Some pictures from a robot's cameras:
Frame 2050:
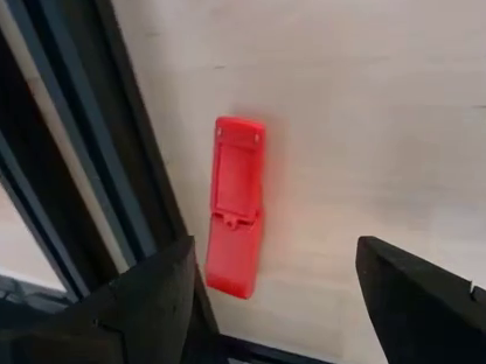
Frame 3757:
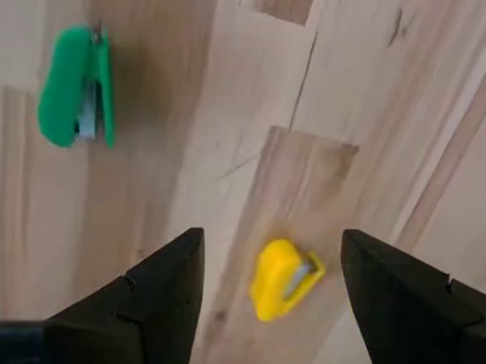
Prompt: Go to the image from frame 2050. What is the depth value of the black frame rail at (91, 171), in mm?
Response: Its depth is about 168 mm.

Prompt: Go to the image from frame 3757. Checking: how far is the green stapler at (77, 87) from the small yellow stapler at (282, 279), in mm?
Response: That's roughly 117 mm.

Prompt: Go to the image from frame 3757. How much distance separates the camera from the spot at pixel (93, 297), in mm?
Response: About 66 mm.

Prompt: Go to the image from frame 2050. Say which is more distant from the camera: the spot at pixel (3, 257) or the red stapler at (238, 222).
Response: The farther one is the spot at pixel (3, 257).

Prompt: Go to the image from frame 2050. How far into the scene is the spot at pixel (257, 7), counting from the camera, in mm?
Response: Around 113 mm.

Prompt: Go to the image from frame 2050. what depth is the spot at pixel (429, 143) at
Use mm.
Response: 122 mm, roughly.

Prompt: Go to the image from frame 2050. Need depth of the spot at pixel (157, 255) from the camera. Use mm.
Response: Its depth is about 87 mm.

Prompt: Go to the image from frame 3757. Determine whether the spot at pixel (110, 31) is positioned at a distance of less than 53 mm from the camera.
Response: No.

